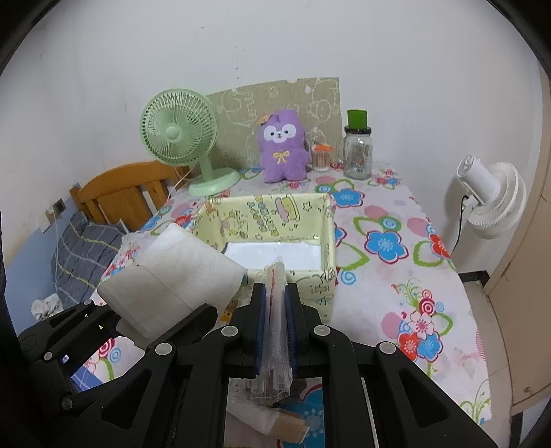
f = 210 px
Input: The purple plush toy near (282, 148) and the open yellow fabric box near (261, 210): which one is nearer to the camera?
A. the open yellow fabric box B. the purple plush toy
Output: A.
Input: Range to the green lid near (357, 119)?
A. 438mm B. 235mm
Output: A.
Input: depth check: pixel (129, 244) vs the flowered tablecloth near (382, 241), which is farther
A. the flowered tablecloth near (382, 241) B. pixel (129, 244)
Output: B.
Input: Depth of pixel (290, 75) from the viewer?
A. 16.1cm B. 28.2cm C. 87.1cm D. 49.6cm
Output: D.
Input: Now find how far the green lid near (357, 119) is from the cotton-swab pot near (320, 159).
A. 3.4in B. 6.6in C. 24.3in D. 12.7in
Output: B.
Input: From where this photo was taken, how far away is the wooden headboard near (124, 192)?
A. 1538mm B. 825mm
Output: B.
